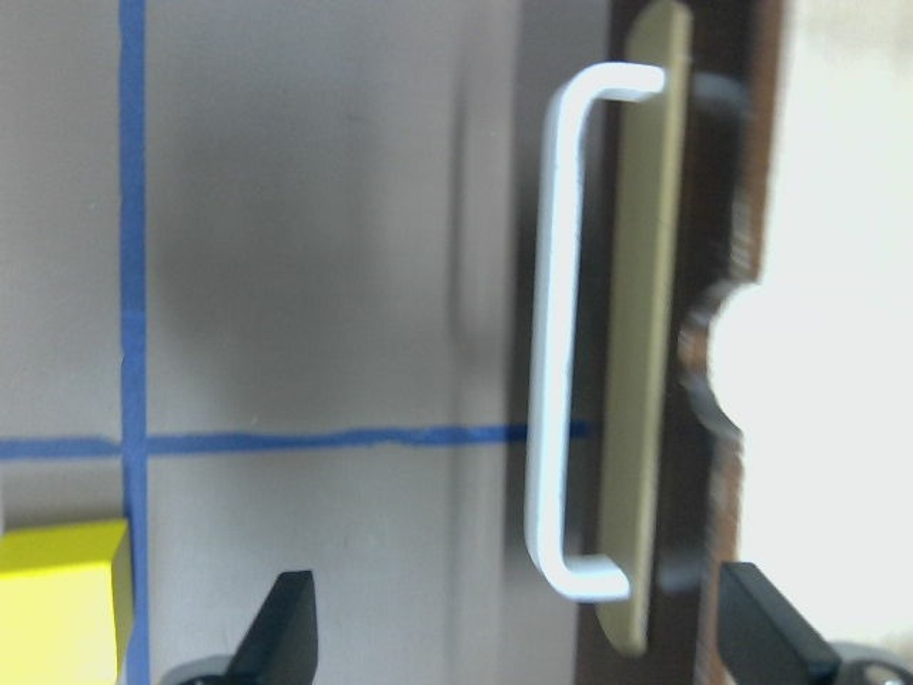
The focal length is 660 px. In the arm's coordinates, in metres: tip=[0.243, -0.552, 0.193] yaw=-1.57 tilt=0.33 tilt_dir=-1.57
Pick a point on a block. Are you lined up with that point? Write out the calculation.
Block: pixel (64, 574)
Where the gripper would land: (360, 416)
Gap right in the image ~ -0.132 m
Gap up in the image ~ -0.048 m
Image right, in the arm's axes = (cos(yaw), sin(yaw)) = (cos(-1.57), sin(-1.57)) = (0.001, -1.000)
Image up, in the arm's axes = (-sin(yaw), cos(yaw)) = (1.000, 0.001)
Move = gap right * image right + gap up * image up = -0.132 * (0.001, -1.000) + (-0.048) * (1.000, 0.001) = (-0.048, 0.132) m
New position = tip + move = (0.243, -0.552) + (-0.048, 0.132) = (0.195, -0.420) m
Length of the move = sqrt((-0.048)**2 + 0.132**2) = 0.140 m
Lined up (within 0.02 m)? 0.140 >= 0.02, so no
